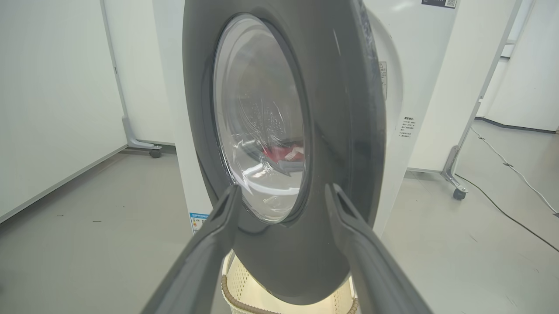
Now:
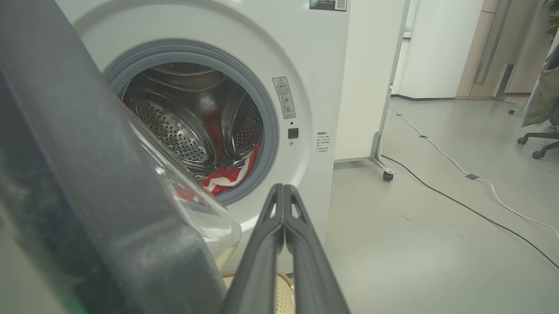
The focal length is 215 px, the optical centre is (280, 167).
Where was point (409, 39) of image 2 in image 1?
[508, 59]
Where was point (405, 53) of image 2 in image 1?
[500, 74]
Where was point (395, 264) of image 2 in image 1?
[454, 276]
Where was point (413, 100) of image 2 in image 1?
[501, 126]
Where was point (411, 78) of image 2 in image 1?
[502, 103]
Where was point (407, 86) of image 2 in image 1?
[496, 111]
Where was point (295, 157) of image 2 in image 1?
hidden
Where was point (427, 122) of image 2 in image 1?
[515, 152]
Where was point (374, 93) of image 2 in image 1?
[459, 104]
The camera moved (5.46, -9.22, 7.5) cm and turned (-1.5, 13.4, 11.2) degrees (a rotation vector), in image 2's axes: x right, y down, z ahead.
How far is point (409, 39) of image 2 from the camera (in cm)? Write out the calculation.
In image 1: (508, 59)
Lens distortion: too large to triangulate
Depth by eye ≈ 267.5 cm
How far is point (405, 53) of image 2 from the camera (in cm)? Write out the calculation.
In image 1: (500, 74)
Lens distortion: too large to triangulate
Depth by eye ≈ 277.2 cm
